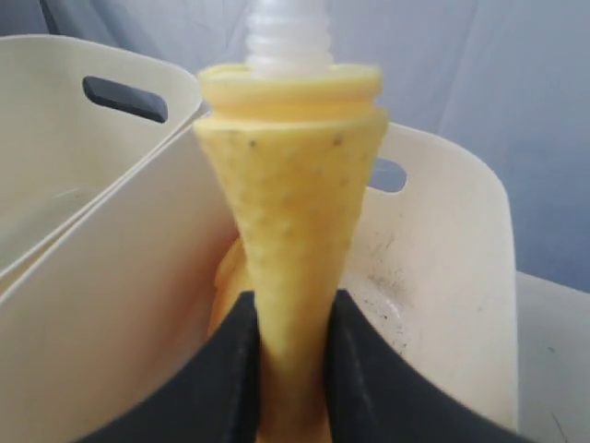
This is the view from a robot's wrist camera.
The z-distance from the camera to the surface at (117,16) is 61.6cm.
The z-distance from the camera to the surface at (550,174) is 45.3cm.
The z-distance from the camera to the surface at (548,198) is 46.8cm.
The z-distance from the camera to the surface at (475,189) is 25.5cm.
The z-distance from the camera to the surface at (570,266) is 50.1cm.
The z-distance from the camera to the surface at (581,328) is 34.8cm.
